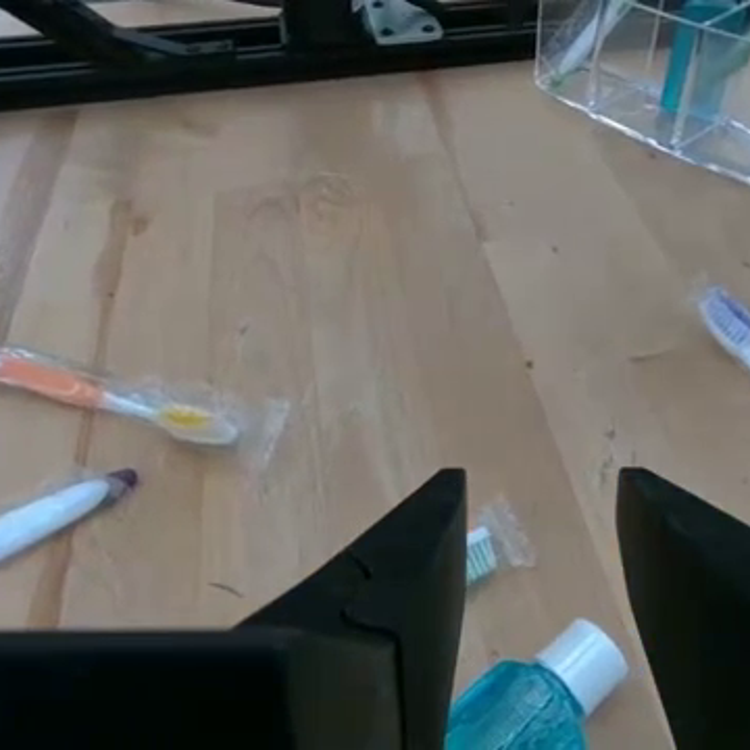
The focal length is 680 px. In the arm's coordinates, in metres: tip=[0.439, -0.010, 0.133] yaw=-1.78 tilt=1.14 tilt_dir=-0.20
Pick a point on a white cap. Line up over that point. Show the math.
White cap: pixel (586, 663)
Going straight down, the gripper lands at: (526, 726)
Offset right in the image ≈ 0.018 m
Offset up in the image ≈ 0.016 m
Image right, in the arm's axes = (cos(yaw), sin(yaw)) = (cos(-1.78), sin(-1.78)) = (-0.208, -0.978)
Image up, in the arm's axes = (-sin(yaw), cos(yaw)) = (0.978, -0.208)
Move = offset right * image right + offset up * image up = 0.018 * (-0.208, -0.978) + 0.016 * (0.978, -0.208) = (0.012, -0.021) m
Target = tip + move = (0.439, -0.010) + (0.012, -0.021) = (0.451, -0.031) m
Length of the move = sqrt(0.012^2 + (-0.021)^2) = 0.024 m
Lined up already (within 0.02 m)? 0.024 >= 0.02, so no
